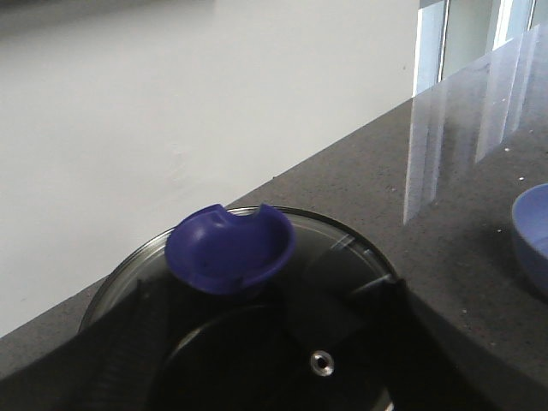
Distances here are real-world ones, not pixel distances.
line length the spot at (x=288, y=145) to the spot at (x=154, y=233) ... 21.4 cm
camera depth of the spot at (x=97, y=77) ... 37.6 cm
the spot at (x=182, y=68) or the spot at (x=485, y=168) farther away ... The spot at (x=485, y=168)
